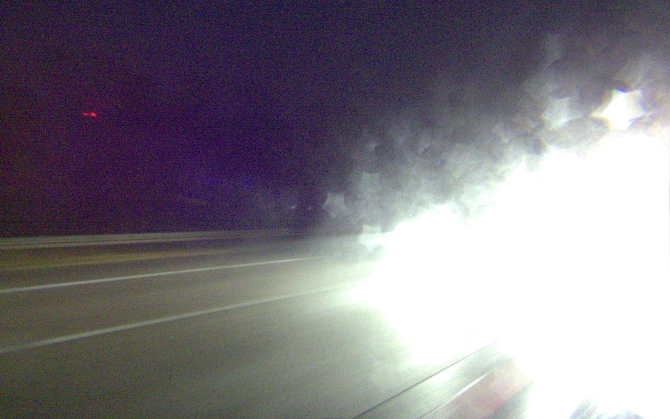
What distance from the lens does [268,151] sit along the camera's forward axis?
24462mm

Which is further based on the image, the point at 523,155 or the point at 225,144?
the point at 523,155

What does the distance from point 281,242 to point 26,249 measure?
868 cm

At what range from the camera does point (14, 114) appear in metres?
14.5

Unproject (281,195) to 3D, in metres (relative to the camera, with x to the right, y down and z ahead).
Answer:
(-3.19, -0.64, 22.26)

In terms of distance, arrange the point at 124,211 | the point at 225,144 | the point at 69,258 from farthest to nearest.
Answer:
the point at 225,144 > the point at 124,211 > the point at 69,258

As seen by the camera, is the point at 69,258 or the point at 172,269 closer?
the point at 172,269

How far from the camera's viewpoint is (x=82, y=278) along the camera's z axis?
24.8 ft

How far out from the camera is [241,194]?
68.1 feet

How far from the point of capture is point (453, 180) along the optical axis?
113ft

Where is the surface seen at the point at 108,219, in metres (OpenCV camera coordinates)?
(-9.70, 0.59, 15.13)

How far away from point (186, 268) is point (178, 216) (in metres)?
10.9

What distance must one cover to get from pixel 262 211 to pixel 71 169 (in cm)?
900

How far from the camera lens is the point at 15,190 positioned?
49.6 ft

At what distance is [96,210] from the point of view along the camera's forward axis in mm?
15817

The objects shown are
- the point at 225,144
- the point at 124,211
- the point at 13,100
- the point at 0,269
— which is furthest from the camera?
the point at 225,144

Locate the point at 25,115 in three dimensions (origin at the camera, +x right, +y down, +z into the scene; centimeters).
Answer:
(-1411, -401, 1601)

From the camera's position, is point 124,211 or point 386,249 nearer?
point 386,249

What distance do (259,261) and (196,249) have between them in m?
3.47

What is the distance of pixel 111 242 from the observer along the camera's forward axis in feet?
35.4

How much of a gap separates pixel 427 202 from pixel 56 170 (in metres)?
24.9

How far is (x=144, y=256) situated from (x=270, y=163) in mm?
14185

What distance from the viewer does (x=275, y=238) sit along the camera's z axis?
16.4 m
